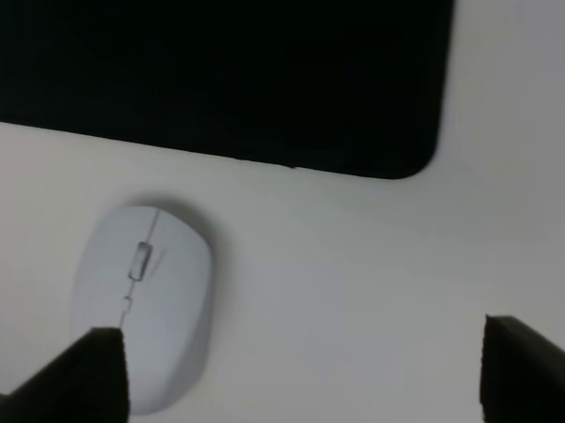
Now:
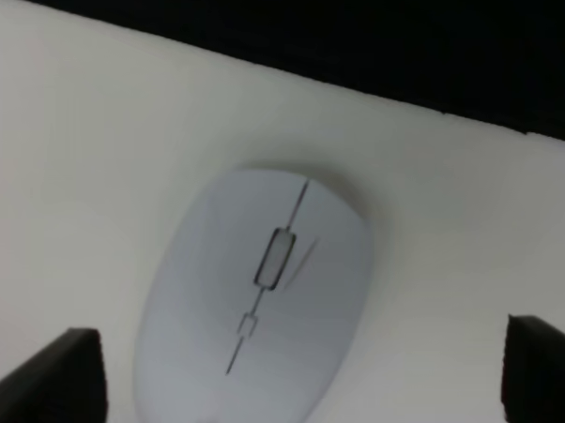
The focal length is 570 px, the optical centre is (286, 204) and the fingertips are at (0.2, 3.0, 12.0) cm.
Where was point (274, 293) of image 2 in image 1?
[142, 283]
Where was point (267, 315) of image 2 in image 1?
[139, 297]
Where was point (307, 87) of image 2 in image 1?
[159, 154]
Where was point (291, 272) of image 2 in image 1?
[151, 269]
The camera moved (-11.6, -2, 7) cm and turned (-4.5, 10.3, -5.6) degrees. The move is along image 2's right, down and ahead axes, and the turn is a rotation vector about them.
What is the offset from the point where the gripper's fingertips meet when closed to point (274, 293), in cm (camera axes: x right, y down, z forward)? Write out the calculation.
In image 1: (142, 283)
Lens distortion: small
With the camera's turn undone = (142, 283) rotated by (4.5, -10.3, 5.6) degrees = (23, 221)
Shift in x = 23 - 274 = -251 px
Pixels from centre = 23 - 286 = -263 px
Depth = (focal length * move right - pixels from centre * move ahead) / shift = (570 * (-11.6) - (-263) * 7) / (-251) = (-6612 - (-1841)) / (-251) = -4771 / (-251) = 19.0 cm
Right of the camera = (x - centre x) * depth / focal length = (274 - 286) * 19.0 / 570 = -0.4 cm
Down from the camera = (y - centre y) * depth / focal length = (293 - 204) * 19.0 / 570 = 3.0 cm
Offset = (right, down, depth) - fingertips = (-0.4, 3.0, 19.0) - (0.2, 3.0, 12.0) = (-0.6, 0.0, 7.0) cm
Is that point where the fingertips would close? no
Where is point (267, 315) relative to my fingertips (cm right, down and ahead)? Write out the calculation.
In image 1: (139, 297)
Lens distortion: small
With the camera's turn undone = (139, 297) rotated by (4.5, -10.3, 5.6) degrees = (18, 235)
Shift in x = 18 - 267 = -249 px
Pixels from centre = 18 - 286 = -268 px
Depth = (focal length * move right - pixels from centre * move ahead) / shift = (570 * (-11.6) - (-268) * 7) / (-249) = (-6612 - (-1876)) / (-249) = -4736 / (-249) = 19.0 cm
Right of the camera = (x - centre x) * depth / focal length = (267 - 286) * 19.0 / 570 = -0.6 cm
Down from the camera = (y - centre y) * depth / focal length = (315 - 204) * 19.0 / 570 = 3.7 cm
Offset = (right, down, depth) - fingertips = (-0.6, 3.7, 19.0) - (0.2, 3.0, 12.0) = (-0.8, 0.7, 7.0) cm
Is that point where the fingertips would close? no
